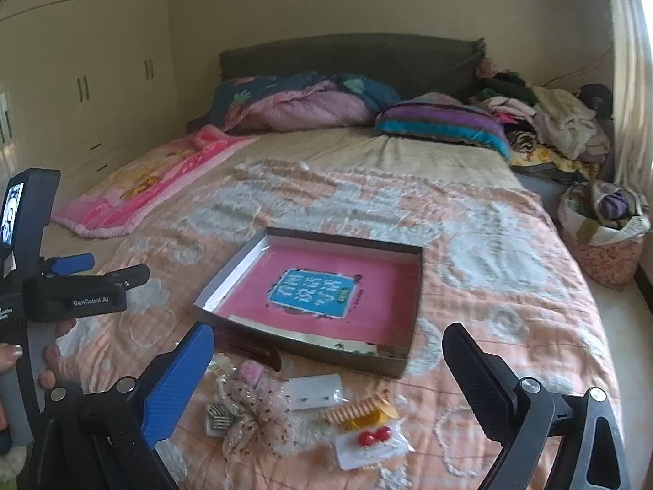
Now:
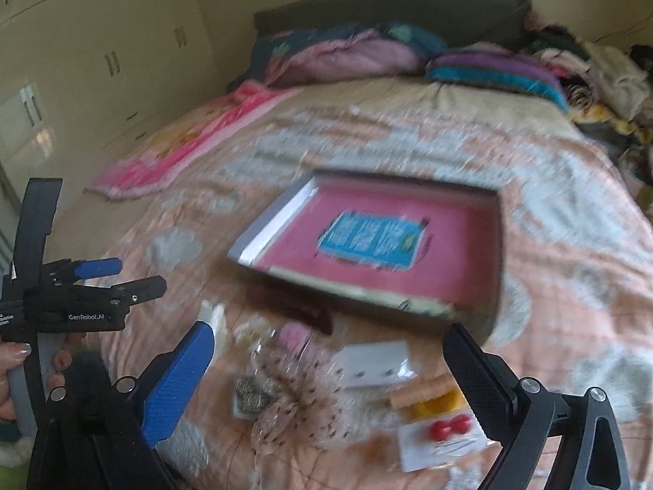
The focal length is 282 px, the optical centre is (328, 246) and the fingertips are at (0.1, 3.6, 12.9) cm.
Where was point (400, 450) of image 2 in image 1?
[338, 454]
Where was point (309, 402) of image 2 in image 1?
[266, 420]
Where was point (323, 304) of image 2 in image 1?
[273, 346]
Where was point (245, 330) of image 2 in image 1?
[212, 366]
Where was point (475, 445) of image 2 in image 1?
[396, 450]
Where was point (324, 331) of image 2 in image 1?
[274, 368]
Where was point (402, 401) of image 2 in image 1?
[338, 418]
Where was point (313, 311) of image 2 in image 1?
[266, 352]
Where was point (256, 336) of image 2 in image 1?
[221, 371]
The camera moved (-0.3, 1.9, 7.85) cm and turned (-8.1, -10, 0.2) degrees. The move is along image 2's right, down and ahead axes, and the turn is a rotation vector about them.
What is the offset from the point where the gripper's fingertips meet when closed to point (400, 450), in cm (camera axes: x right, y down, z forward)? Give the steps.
Match in image 1: (338, 454)
Lens distortion: too large to triangulate
Estimated depth ≈ 16.3 cm
Right of the camera ≈ 5.3 cm
Down from the camera ≈ 15.1 cm
From the fingertips = (right, down, depth) - fingertips = (5.3, 15.1, 16.3) - (0.1, 3.6, 12.9) = (5.2, 11.5, 3.4) cm
Between the fingers? no
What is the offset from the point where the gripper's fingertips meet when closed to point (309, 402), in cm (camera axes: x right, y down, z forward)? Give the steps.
Match in image 1: (266, 420)
Lens distortion: too large to triangulate
Estimated depth ≈ 20.4 cm
Right of the camera ≈ -1.6 cm
Down from the camera ≈ 12.7 cm
From the fingertips = (right, down, depth) - fingertips = (-1.6, 12.7, 20.4) - (0.1, 3.6, 12.9) = (-1.7, 9.1, 7.5) cm
Between the fingers? no
